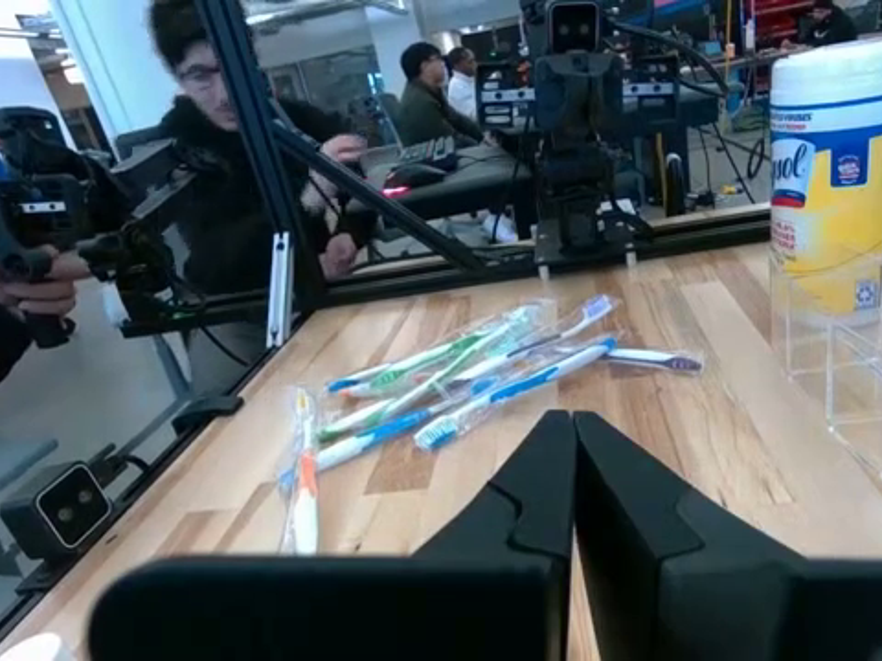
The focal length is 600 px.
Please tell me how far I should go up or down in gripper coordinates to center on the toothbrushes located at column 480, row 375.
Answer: down: 14.9 cm
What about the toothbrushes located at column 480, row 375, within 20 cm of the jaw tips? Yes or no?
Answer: no
